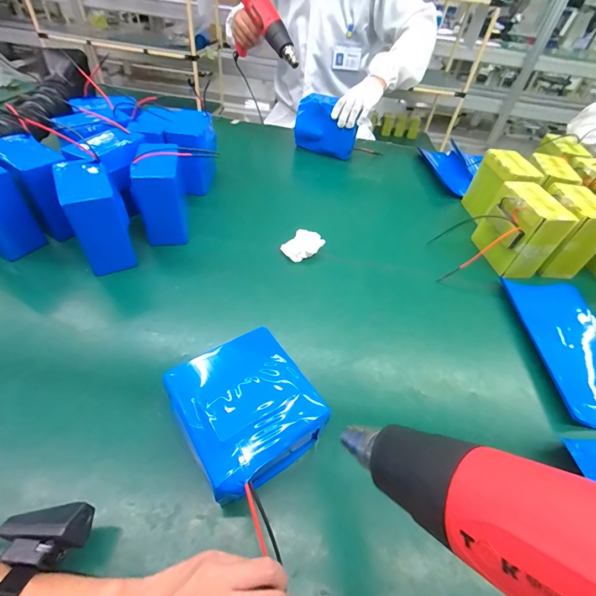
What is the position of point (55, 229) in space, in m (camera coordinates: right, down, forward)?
(-0.461, -0.129, 0.604)

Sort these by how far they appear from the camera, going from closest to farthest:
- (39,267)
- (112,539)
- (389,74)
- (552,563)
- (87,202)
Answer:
1. (552,563)
2. (112,539)
3. (87,202)
4. (39,267)
5. (389,74)

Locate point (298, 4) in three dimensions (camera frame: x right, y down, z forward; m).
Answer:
(0.001, -0.921, 0.999)

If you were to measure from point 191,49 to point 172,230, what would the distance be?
2180mm

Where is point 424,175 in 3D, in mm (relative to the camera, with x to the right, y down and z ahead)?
(378, -366, 953)

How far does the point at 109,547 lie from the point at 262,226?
586mm

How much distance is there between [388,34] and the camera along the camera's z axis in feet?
3.176

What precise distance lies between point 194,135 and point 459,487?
0.758 m

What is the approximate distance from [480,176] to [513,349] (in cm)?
47.2

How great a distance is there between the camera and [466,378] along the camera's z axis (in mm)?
484

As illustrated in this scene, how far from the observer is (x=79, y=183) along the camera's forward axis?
0.504m

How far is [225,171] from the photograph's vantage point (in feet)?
2.939

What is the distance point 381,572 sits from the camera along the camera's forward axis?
1.083ft

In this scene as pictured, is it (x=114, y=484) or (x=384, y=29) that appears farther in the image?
(x=384, y=29)

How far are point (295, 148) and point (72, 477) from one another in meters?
0.965

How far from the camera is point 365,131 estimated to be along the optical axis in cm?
121.4

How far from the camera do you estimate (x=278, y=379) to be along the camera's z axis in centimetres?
36.7

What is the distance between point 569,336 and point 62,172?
964 millimetres

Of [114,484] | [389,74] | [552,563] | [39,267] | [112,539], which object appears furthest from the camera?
[389,74]

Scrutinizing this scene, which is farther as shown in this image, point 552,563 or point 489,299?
point 489,299

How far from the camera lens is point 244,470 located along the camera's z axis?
0.304 metres

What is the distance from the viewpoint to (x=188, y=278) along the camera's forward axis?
1.908 feet

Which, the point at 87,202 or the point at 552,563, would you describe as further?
the point at 87,202
